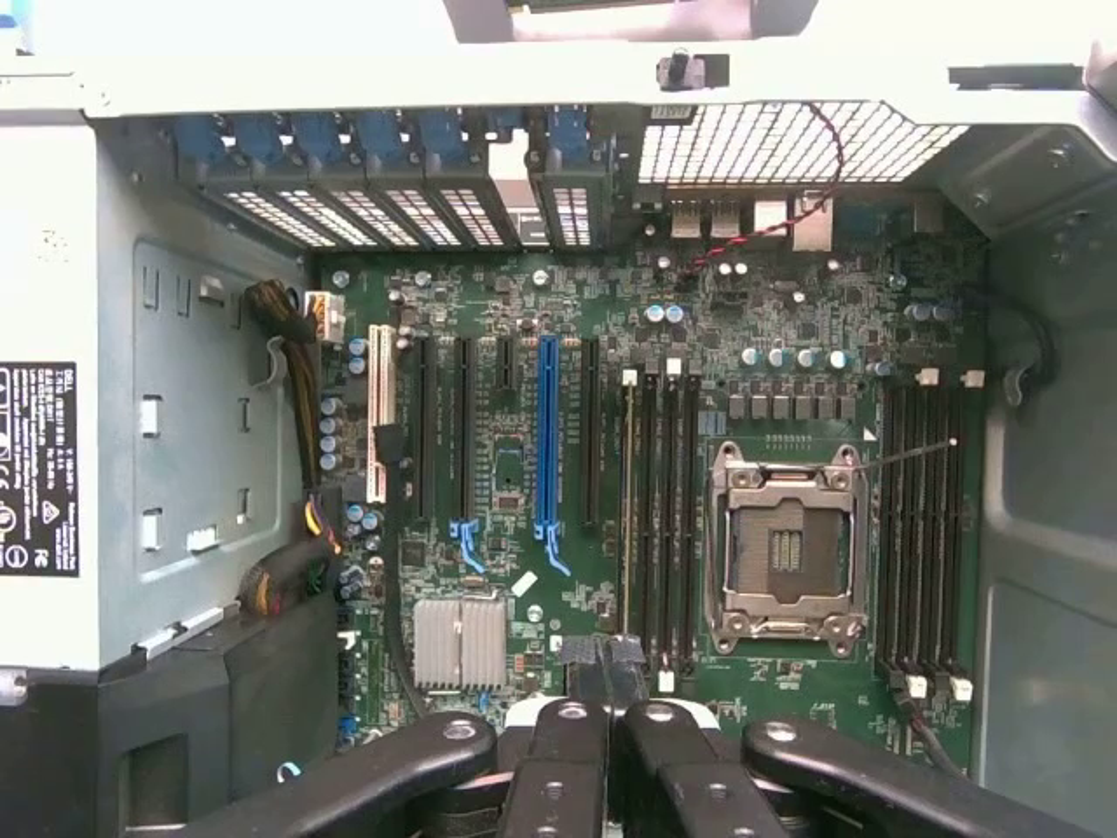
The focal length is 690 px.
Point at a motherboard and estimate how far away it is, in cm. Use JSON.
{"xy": [711, 461], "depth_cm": 33.2}
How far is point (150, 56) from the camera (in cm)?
19.1
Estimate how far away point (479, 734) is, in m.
0.098
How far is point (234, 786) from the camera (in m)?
0.235
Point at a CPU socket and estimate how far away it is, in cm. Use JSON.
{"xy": [786, 524], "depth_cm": 32.9}
